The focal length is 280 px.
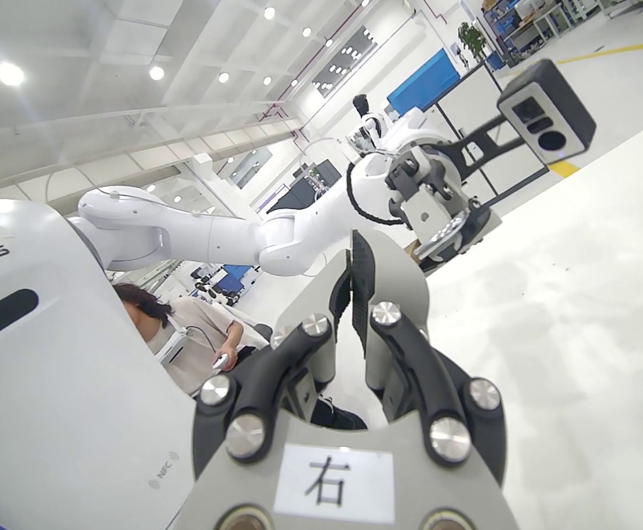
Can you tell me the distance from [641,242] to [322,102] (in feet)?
21.999

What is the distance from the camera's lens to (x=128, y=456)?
301 mm

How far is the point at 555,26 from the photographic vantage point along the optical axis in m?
3.861

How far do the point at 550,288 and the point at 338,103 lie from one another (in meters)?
6.372

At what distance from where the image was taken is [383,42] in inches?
209.92

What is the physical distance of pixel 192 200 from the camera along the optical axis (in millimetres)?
5763

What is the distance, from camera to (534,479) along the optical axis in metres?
0.220

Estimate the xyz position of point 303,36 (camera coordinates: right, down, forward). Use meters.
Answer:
(-0.365, -4.640, 5.165)

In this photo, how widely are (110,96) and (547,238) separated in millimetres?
4960

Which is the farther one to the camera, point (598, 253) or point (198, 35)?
point (198, 35)

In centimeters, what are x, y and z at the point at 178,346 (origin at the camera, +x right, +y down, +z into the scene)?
(-66.2, 37.7, 132.5)

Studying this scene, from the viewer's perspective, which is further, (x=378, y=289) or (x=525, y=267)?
(x=525, y=267)

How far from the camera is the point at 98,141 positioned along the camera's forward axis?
3919 millimetres

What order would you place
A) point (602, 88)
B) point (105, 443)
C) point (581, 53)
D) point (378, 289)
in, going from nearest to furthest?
point (378, 289) → point (105, 443) → point (602, 88) → point (581, 53)

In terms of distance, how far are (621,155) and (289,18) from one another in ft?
19.766

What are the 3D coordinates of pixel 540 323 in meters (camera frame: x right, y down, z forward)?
(0.270, 0.072, 0.318)

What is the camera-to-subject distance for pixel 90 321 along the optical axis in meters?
0.332

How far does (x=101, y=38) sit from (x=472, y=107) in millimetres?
3856

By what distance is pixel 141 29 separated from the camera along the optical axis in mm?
2962

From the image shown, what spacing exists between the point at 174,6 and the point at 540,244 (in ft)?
14.826

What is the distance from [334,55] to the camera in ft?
18.225

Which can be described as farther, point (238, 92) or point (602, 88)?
point (238, 92)

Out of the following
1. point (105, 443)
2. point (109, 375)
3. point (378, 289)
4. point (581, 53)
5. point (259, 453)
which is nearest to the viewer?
point (259, 453)
